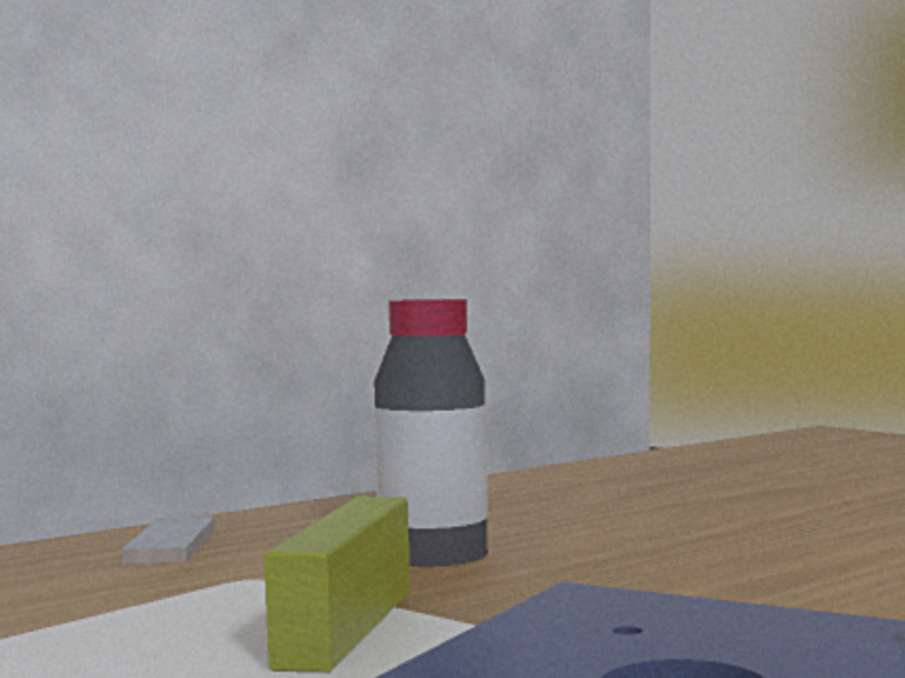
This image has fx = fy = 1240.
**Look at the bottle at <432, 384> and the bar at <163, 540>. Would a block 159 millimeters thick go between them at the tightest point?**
no

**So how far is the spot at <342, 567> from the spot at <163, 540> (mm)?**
around 171 millimeters

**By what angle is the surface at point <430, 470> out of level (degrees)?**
around 90°

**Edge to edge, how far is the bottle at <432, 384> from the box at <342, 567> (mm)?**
around 40 millimeters

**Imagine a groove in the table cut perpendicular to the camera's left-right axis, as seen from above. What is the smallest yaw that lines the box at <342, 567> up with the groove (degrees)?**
around 13°

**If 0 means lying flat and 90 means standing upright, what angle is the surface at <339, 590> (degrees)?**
around 90°

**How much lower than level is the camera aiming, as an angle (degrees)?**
around 3°

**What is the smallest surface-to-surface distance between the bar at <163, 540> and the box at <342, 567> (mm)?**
around 90 millimeters

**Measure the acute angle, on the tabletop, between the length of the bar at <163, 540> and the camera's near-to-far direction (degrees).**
around 0°

